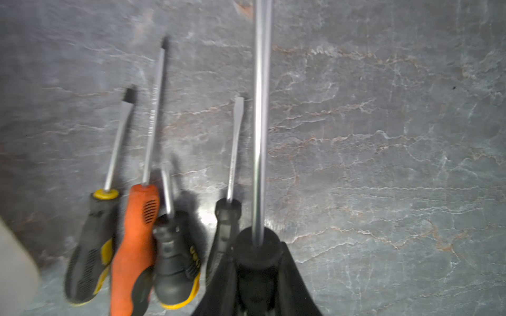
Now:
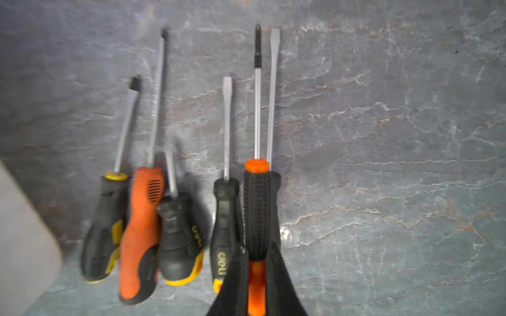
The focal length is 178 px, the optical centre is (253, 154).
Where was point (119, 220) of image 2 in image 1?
[109, 240]
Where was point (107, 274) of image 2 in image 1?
[94, 295]
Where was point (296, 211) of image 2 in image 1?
[293, 231]
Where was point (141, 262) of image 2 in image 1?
[135, 286]
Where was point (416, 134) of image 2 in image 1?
[411, 163]
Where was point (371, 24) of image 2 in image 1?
[379, 53]
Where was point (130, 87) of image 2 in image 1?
[124, 99]
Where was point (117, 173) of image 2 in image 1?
[107, 191]
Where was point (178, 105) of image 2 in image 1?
[177, 121]
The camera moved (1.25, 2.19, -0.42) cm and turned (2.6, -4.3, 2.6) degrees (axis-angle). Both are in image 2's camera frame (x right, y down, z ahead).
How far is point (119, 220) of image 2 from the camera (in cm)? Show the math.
Match in image 1: (109, 240)
Lens distortion: small, but non-square pixels can throw off triangulation
Estimated depth ≈ 14.6 cm
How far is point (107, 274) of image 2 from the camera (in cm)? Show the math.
Match in image 1: (94, 295)
Lens distortion: small, but non-square pixels can throw off triangulation
Estimated depth ≈ 14.7 cm
